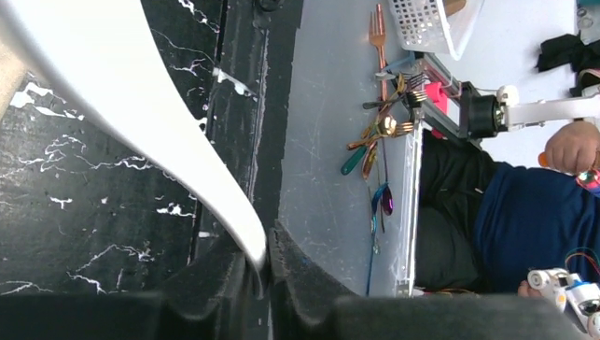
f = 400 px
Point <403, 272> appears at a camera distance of 31.8in.
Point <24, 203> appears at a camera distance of 10.7in.
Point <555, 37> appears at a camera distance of 80.8in.
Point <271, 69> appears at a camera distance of 19.4in.
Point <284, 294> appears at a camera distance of 3.2in.
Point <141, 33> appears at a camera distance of 2.5in.
